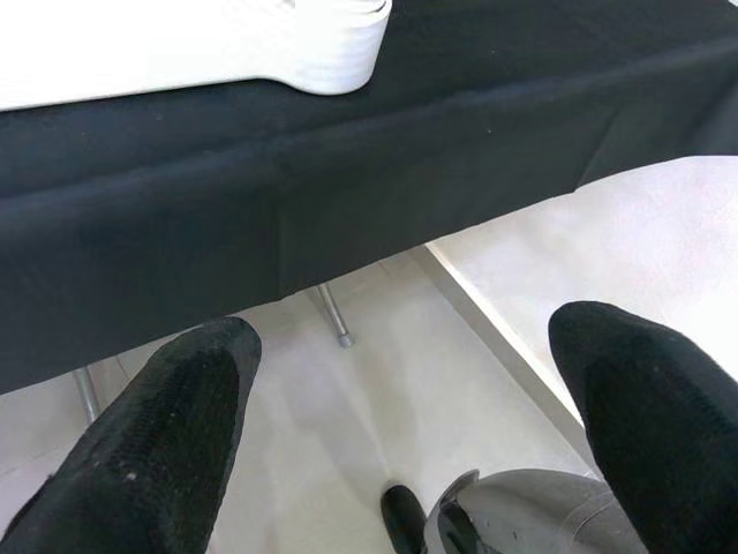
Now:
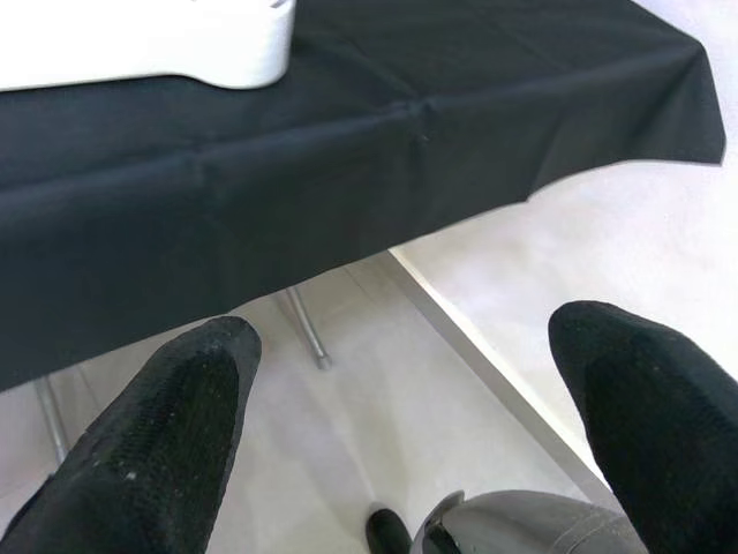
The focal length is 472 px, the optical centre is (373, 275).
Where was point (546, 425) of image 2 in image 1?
[562, 409]
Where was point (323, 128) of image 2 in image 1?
[390, 120]
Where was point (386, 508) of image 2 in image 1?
[401, 485]
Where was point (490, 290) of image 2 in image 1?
[514, 273]
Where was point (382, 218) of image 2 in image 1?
[436, 210]
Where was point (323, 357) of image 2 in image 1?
[344, 334]
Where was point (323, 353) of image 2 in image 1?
[345, 331]
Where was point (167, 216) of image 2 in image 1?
[237, 208]
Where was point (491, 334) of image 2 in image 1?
[512, 317]
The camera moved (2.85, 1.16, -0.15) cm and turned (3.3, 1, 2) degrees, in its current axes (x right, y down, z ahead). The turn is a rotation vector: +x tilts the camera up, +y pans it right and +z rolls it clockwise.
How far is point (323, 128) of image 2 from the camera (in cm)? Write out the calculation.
Same point in image 1: (390, 120)
Lens distortion: small
With the camera's turn undone = (390, 120) rotated by (-3.3, -1, -2) degrees = (377, 149)
Shift in x = 377 − 323 = 54 px
Pixels from centre = 377 − 373 = 4 px
Depth = (focal length × move right − pixels from centre × move ahead) / shift = (472 × 2.85 − 4 × (-0.15)) / 54 = (1345.2 − (-0.6)) / 54 = 1345.8 / 54 = 24.9 cm
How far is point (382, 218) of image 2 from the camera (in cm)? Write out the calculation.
Same point in image 1: (436, 210)
Lens distortion: small
With the camera's turn undone = (436, 210) rotated by (-3.3, -1, -2) degrees = (425, 236)
Shift in x = 425 − 382 = 43 px
Pixels from centre = 425 − 373 = 52 px
Depth = (focal length × move right − pixels from centre × move ahead) / shift = (472 × 2.85 − 52 × (-0.15)) / 43 = (1345.2 − (-7.8)) / 43 = 1353 / 43 = 31.5 cm
